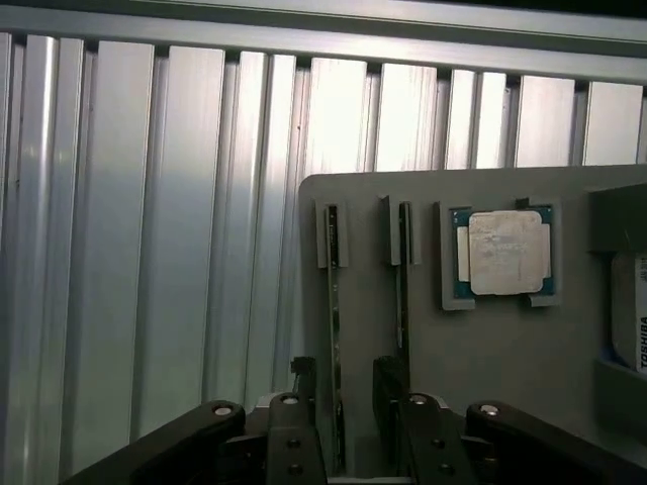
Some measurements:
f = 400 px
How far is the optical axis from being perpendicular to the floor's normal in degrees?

About 89 deg.

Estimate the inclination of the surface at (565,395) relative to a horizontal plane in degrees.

About 1 deg.

